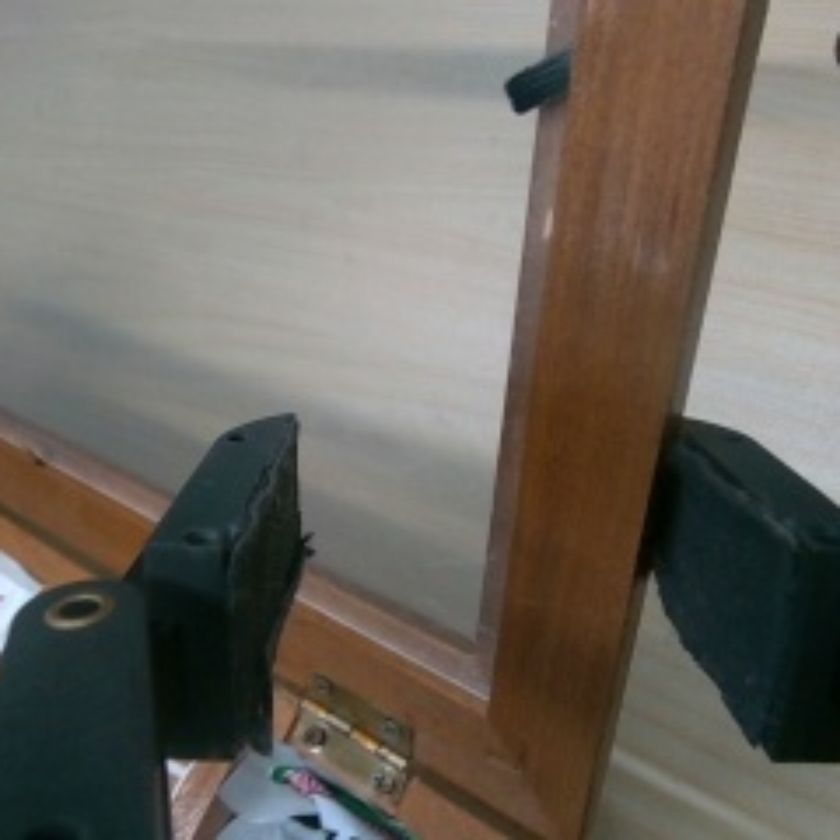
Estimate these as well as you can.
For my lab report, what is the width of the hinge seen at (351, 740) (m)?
0.014
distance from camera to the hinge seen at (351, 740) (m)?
0.138
